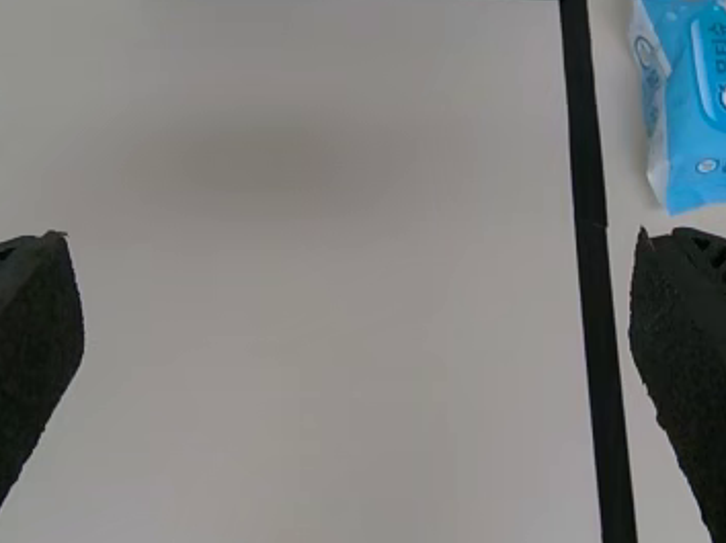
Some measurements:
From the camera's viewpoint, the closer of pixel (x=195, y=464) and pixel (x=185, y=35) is pixel (x=195, y=464).
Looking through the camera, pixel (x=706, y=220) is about 45.9 cm away.
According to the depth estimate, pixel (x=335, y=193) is 47.5 cm from the camera.
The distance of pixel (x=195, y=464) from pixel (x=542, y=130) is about 27.4 cm.
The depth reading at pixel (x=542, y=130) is 48.3 cm.
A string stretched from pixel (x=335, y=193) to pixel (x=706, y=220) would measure 21.8 cm.
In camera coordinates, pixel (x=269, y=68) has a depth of 50.6 cm.
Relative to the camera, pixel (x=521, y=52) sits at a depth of 50.3 cm.
